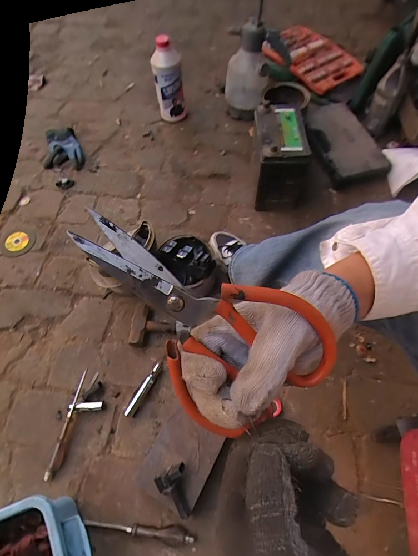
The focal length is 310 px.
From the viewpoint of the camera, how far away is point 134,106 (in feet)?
3.38

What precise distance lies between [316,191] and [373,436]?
656mm

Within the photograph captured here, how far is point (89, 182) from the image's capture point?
0.94m

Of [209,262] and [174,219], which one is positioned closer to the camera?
[209,262]

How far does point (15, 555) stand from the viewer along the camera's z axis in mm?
468

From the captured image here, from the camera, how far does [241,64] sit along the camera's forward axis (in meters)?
0.80

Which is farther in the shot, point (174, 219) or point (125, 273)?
point (174, 219)

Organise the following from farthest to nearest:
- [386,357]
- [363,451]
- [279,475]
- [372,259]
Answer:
[386,357]
[363,451]
[372,259]
[279,475]

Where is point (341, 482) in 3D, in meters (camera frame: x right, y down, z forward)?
(0.271, 0.418, 0.632)

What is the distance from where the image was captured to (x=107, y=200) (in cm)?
94.3

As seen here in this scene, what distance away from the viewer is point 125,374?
0.70 metres

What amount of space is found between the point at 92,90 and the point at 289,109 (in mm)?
702

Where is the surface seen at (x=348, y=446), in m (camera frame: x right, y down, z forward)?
(0.292, 0.356, 0.650)

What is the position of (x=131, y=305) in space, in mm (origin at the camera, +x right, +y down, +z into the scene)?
(-186, 66, 743)

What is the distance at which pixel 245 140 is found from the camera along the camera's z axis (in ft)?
3.15

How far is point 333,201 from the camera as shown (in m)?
0.98

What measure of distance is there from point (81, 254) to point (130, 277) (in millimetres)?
668

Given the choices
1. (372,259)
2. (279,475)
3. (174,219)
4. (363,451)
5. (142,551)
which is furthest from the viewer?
(174,219)

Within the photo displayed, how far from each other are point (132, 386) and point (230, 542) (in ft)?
1.89

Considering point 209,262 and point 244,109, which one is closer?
point 209,262

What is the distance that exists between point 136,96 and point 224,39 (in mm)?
337

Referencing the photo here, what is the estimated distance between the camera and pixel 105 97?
3.476 feet

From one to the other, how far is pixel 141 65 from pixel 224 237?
624mm
